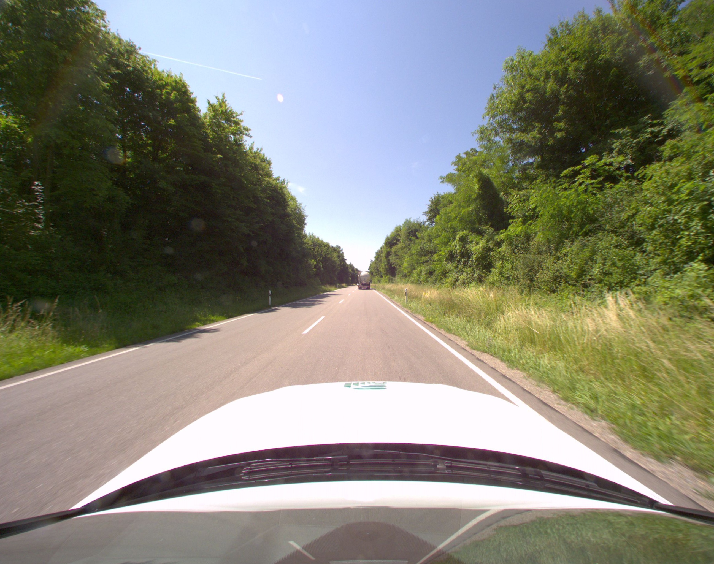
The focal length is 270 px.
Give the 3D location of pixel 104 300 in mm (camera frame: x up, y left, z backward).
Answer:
(-833, 10666, -11065)

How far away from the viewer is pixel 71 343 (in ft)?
22.2

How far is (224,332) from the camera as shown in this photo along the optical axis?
28.1 feet

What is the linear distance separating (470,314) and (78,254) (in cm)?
1565

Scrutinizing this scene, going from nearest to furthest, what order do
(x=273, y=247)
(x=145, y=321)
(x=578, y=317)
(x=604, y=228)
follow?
(x=578, y=317), (x=604, y=228), (x=145, y=321), (x=273, y=247)

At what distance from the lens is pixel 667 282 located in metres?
6.31

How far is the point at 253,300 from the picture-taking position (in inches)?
881

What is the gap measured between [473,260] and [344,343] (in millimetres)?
15120

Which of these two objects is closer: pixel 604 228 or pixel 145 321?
pixel 604 228

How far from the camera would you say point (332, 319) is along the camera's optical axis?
36.1 ft

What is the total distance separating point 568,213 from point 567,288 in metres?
3.43

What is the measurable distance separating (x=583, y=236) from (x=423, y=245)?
18.7 meters

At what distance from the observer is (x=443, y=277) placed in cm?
2364

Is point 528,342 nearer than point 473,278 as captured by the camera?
Yes

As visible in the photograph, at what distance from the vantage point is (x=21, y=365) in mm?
5199

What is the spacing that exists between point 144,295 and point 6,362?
845 centimetres

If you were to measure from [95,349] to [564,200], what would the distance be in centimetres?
1542

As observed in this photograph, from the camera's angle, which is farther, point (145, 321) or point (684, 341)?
point (145, 321)

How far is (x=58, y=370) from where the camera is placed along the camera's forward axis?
492 cm

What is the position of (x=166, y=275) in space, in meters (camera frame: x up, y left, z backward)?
(0.32, 12.15, -16.58)

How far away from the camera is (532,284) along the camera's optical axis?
37.5 ft

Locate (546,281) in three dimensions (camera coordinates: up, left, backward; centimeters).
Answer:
(-2, -738, -1066)

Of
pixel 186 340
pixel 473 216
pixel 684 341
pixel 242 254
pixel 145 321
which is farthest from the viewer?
pixel 242 254
